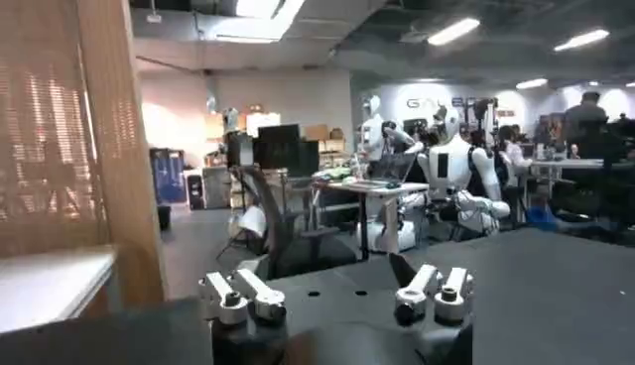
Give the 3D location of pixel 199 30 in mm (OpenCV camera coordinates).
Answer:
(-1832, -2414, 5159)

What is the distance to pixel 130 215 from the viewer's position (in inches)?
44.06

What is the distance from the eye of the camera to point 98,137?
1129 mm

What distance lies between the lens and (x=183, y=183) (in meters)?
5.88

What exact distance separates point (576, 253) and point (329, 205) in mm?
3677

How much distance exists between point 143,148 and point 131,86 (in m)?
0.19

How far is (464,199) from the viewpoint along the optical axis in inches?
70.77

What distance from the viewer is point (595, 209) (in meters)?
3.07

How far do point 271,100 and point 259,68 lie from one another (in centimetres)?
61.2

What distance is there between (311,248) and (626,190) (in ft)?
10.07

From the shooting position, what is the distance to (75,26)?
1.12m

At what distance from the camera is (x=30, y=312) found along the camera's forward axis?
0.63m

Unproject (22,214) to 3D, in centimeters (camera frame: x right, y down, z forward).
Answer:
(-96.6, 10.6, 107.1)

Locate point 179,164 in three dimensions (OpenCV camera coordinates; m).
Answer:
(-2.440, -0.330, 5.842)

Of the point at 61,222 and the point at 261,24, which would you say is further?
the point at 261,24

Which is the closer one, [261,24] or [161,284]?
[161,284]

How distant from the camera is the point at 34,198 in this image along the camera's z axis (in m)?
1.08

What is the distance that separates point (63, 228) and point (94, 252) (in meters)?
0.20

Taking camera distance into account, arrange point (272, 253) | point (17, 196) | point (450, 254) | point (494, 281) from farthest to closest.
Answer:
point (272, 253), point (17, 196), point (450, 254), point (494, 281)

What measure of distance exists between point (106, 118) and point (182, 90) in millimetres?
5160

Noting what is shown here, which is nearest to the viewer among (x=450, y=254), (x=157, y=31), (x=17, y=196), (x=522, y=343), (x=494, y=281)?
(x=522, y=343)

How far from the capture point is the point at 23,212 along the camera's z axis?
1071 mm

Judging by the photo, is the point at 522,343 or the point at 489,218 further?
the point at 489,218
